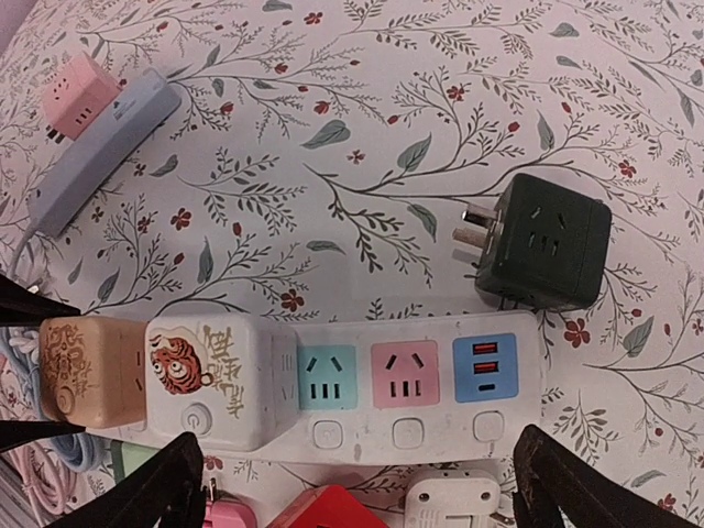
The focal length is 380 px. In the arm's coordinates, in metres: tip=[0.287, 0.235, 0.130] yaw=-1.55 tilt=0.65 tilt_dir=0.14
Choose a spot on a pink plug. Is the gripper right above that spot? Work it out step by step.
Pink plug: at (223, 514)
Spot straight below the gripper: (371, 413)
Gap right in the picture ≈ -0.099 m
Gap up in the picture ≈ -0.082 m
Picture right, in the arm's axes = (cos(yaw), sin(yaw)) = (cos(-1.55), sin(-1.55)) = (0.021, -1.000)
Picture up, in the arm's axes = (-sin(yaw), cos(yaw)) = (1.000, 0.021)
Move = gap right × picture right + gap up × picture up = -0.099 × (0.021, -1.000) + (-0.082) × (1.000, 0.021) = (-0.084, 0.097) m
New position = tip + move = (0.287, 0.235) + (-0.084, 0.097) = (0.203, 0.332) m
Distance to move = √((-0.084)² + 0.097²) = 0.128 m
Lined up (within 0.02 m)? 0.128 ≥ 0.02, so no
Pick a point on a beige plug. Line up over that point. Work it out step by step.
Beige plug: at (91, 363)
Spot straight below the gripper: (371, 413)
Gap right in the picture ≈ -0.130 m
Gap up in the picture ≈ 0.019 m
Picture right, in the arm's axes = (cos(yaw), sin(yaw)) = (cos(-1.55), sin(-1.55)) = (0.021, -1.000)
Picture up, in the arm's axes = (-sin(yaw), cos(yaw)) = (1.000, 0.021)
Move = gap right × picture right + gap up × picture up = -0.130 × (0.021, -1.000) + 0.019 × (1.000, 0.021) = (0.016, 0.130) m
New position = tip + move = (0.287, 0.235) + (0.016, 0.130) = (0.303, 0.365) m
Distance to move = √(0.016² + 0.130²) = 0.131 m
Already lined up (within 0.02 m)? 0.131 ≥ 0.02, so no
